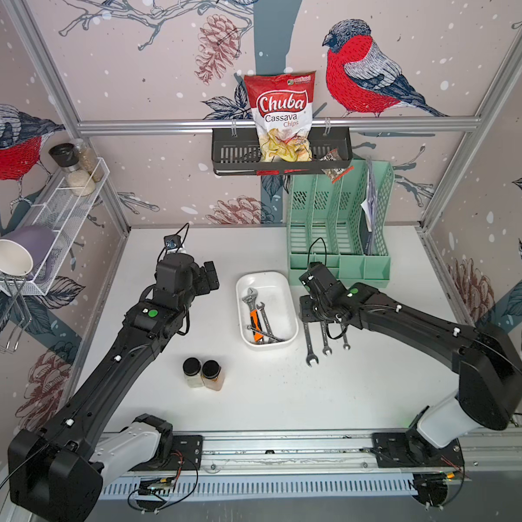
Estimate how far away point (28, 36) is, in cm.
75.4
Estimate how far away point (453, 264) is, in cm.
111.5
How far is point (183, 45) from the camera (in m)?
0.817
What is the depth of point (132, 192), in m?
1.171
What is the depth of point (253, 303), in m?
1.001
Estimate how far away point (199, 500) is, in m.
0.700
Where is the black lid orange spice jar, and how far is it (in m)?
(212, 377), 0.774 m
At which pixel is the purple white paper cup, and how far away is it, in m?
(16, 254), 0.620 m
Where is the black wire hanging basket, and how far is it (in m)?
(235, 150), 0.965 m
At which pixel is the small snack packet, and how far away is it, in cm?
(334, 174), 91.5 cm
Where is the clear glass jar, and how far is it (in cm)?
(87, 158), 86.4 cm
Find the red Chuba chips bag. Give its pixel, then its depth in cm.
(281, 104), 81.9 cm
